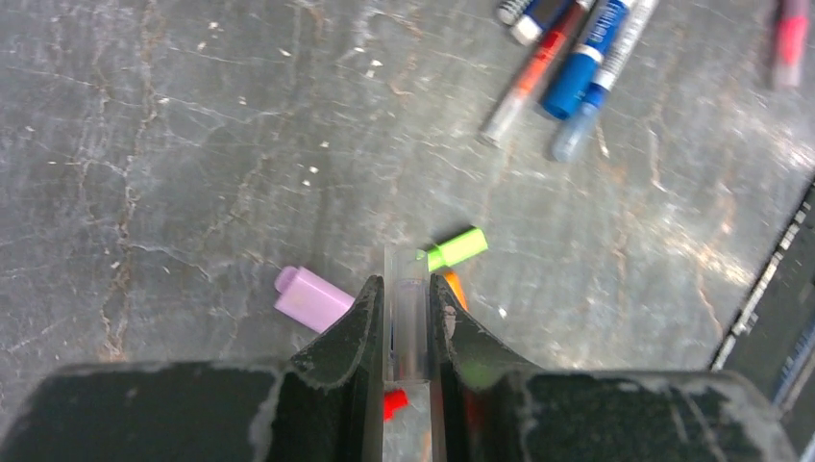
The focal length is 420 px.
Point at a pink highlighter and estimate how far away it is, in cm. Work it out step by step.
Location: (312, 302)
Edges: (297, 320), (321, 279)
Apparent size = sqrt((321 - 297)**2 + (320 - 279)**2) = 48 px
Actual size ~ 2.3 cm
Depth = focal length * actual size / apparent size = 420 * 2.3 / 48 = 20.1 cm
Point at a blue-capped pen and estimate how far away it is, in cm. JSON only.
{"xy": [567, 144], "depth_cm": 22.6}
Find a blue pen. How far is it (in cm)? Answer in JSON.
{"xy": [564, 95], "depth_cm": 21.5}
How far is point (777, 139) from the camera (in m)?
0.265
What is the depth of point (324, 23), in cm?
19.6
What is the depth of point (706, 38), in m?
0.242
